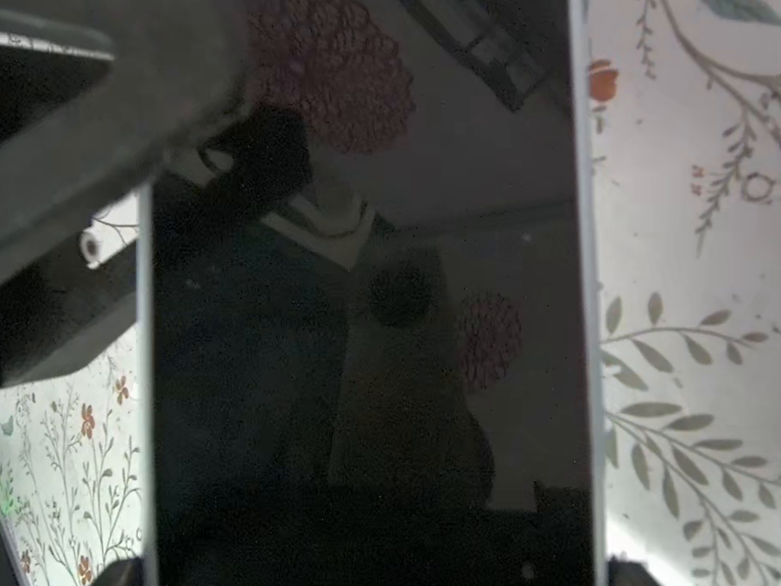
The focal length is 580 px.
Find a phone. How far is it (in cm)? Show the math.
Pixel: (376, 558)
Endpoints: (148, 369), (591, 353)
Span in the image = √((591 − 148)² + (369 − 353)²) = 443 px
True span ≈ 6.8 cm
Distance = focal length × true span / span in the image = 580 × 6.8 / 443 = 8.9 cm
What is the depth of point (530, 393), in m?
0.088
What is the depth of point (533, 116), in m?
0.091
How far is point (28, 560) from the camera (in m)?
0.385
